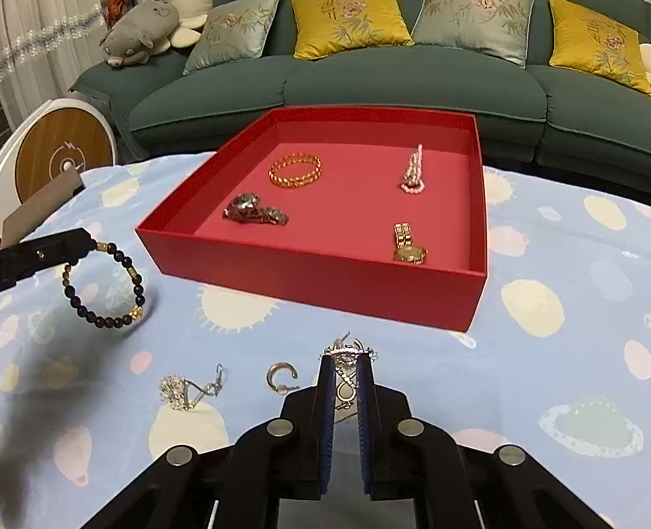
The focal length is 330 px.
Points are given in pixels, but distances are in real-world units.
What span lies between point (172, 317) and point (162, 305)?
0.060 feet

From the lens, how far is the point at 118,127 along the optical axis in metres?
1.076

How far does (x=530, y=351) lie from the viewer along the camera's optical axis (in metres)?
0.160

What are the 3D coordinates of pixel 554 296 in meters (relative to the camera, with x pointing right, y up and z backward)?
(0.155, -0.021, -0.183)

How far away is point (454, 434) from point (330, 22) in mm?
1251

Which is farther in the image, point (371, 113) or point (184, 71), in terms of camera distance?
point (184, 71)

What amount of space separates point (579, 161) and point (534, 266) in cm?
74.8

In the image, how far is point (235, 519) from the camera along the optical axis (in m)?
0.044

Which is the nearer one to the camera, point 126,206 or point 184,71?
point 126,206

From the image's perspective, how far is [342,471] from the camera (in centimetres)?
13.3

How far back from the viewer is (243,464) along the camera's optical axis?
0.198ft

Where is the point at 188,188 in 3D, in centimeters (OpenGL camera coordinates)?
(-12.2, 6.8, -26.9)

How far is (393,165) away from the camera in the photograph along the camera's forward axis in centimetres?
32.6

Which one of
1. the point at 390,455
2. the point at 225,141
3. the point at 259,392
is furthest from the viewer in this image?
the point at 225,141

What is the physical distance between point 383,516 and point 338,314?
121mm

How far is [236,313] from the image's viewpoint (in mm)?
213

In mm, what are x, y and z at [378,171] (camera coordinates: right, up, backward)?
(53, 95, -321)

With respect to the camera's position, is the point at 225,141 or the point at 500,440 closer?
the point at 500,440

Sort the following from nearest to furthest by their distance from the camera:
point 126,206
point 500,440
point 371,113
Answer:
point 500,440 → point 371,113 → point 126,206

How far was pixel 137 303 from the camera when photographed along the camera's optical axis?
0.218 metres

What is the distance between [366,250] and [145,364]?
0.177 meters

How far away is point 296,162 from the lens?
1.169 feet

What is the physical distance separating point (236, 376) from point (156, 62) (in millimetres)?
1494
